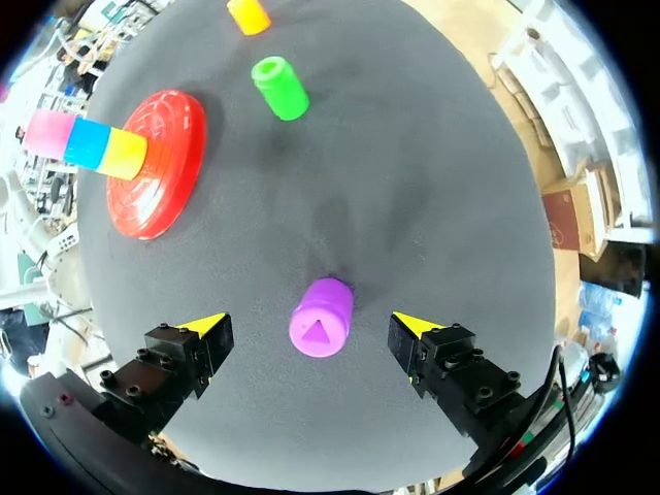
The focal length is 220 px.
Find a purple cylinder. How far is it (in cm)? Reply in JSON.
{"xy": [321, 318], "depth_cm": 10.1}
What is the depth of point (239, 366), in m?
0.179
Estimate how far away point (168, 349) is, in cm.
5.8
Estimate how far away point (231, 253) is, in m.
0.171
